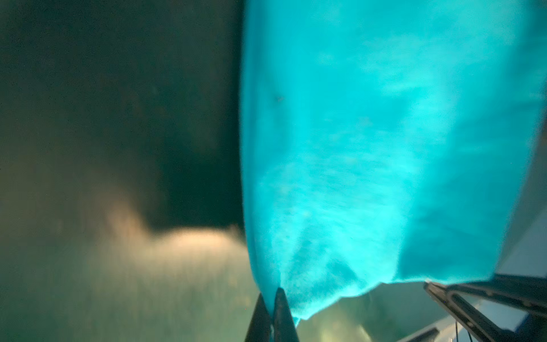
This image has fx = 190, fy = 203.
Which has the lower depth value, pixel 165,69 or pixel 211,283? Pixel 165,69.
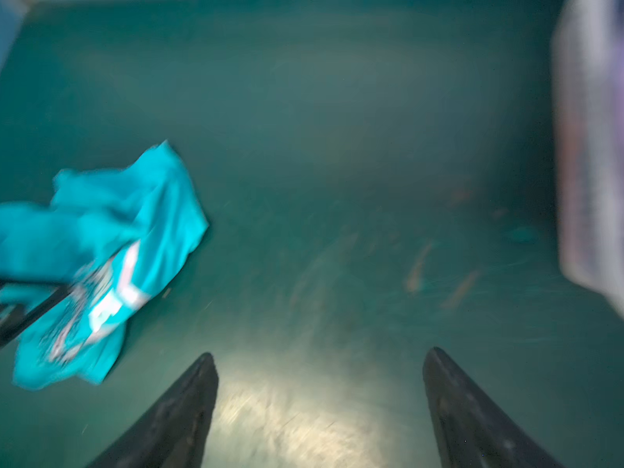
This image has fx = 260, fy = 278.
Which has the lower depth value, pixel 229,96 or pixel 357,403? Pixel 357,403.
